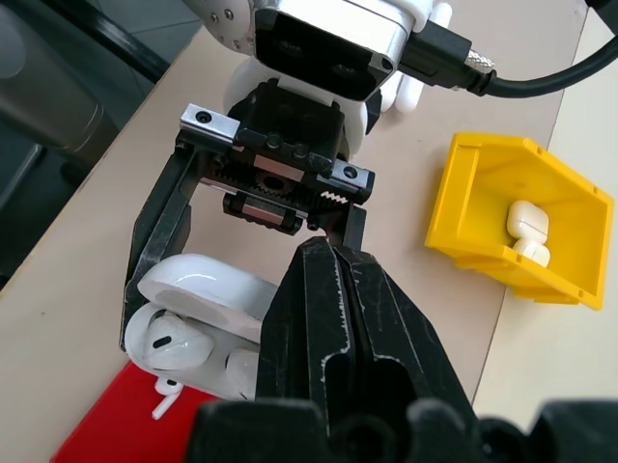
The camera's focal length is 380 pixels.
Estimate the true distance between the spot at (174, 232) and the spot at (26, 281). [centimeters] Answer: My estimate is 18.3 cm.
is the camera less than 70 cm away from the spot at (32, 58) Answer: yes
Could you tell me how far apart the spot at (482, 272) and the spot at (495, 170) really are? [centimeters] Answer: Approximately 10.1 cm.
how far apart the spot at (408, 171) and the spot at (32, 58)
[centimeters] Answer: That's roughly 35.5 cm.
As seen in the photo, which lies farther from the camera: the spot at (482, 272) or the spot at (26, 281)? Answer: That's the spot at (482, 272).
The spot at (174, 232) and the spot at (408, 171): which of them is farther from the lens? Answer: Looks like the spot at (408, 171).
What's the distance to the spot at (495, 170) from the camera position? [centimeters] Answer: It's 37.0 cm away.
distance from camera to the spot at (192, 141)? [centimeters] Answer: I'd say 13.4 cm.
